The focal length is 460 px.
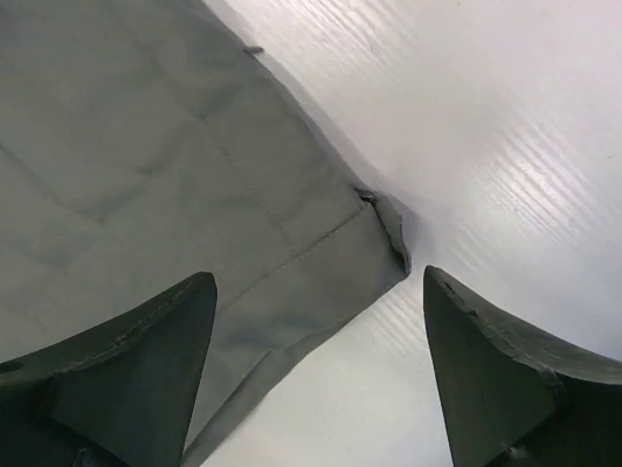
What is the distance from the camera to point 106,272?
286mm

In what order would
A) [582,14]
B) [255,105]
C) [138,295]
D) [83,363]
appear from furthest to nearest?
[138,295] > [255,105] > [582,14] > [83,363]

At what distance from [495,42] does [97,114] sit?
20.7 centimetres

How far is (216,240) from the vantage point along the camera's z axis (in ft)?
0.85

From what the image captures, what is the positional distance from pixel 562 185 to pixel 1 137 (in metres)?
0.31

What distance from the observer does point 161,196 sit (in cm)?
26.0

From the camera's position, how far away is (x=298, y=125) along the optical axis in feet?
0.74

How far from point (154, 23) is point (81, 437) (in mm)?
213

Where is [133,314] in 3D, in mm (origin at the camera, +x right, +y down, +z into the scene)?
(-40, 18, 107)

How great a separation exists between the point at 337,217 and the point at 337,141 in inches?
1.49

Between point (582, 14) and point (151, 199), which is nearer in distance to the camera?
point (582, 14)

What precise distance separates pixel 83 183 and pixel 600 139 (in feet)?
0.89

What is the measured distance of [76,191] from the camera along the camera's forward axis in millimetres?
274

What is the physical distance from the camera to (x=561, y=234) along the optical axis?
8.34 inches

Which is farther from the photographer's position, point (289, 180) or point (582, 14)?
point (289, 180)

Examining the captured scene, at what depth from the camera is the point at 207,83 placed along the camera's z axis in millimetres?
232

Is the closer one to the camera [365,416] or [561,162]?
[561,162]

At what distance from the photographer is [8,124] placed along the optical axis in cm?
27.2

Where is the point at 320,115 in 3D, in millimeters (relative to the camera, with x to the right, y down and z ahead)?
(5, -58, 224)

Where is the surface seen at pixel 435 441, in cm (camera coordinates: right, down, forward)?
(7.2, 12.0, 26.5)

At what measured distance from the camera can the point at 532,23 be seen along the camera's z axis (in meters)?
0.19

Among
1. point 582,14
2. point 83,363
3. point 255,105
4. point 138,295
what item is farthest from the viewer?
point 138,295

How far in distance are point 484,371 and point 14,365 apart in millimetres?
83
